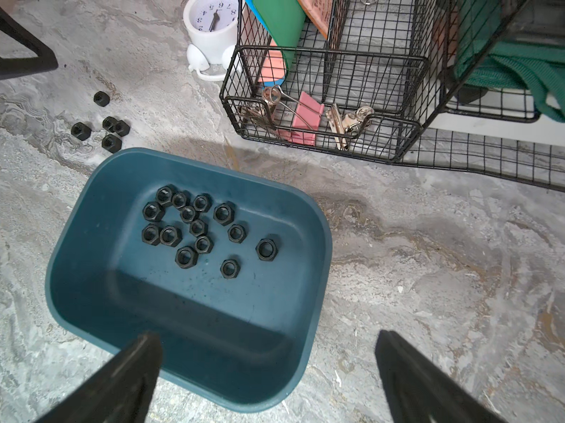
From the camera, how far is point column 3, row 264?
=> 11.2 in
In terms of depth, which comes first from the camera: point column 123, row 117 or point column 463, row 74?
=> point column 463, row 74
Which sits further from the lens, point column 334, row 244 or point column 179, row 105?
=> point column 179, row 105
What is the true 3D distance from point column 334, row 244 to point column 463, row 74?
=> 6.5 in
